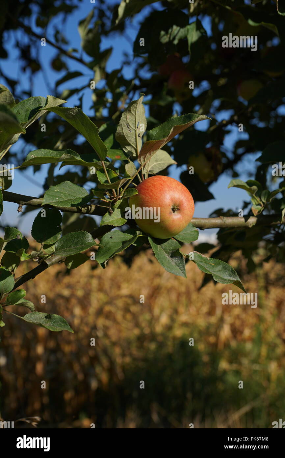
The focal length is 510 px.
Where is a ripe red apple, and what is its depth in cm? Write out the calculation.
Location: (166, 205)
Endpoints: (147, 178), (179, 232)
Size in the image = √((179 − 147)² + (232 − 178)²) = 63 px
Real size ≈ 7.1 cm
Depth = focal length × real size ÷ size in the image = 510 × 7.1 ÷ 63 = 57.5 cm
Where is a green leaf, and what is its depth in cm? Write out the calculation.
Location: (166, 133)
Endpoints: (138, 158), (204, 115)
Size in the image = √((204 − 138)² + (158 − 115)²) = 79 px
Real size ≈ 8.5 cm
Depth = focal length × real size ÷ size in the image = 510 × 8.5 ÷ 79 = 54.9 cm
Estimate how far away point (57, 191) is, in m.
0.54
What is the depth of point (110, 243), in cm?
53.8
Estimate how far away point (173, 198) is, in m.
0.58
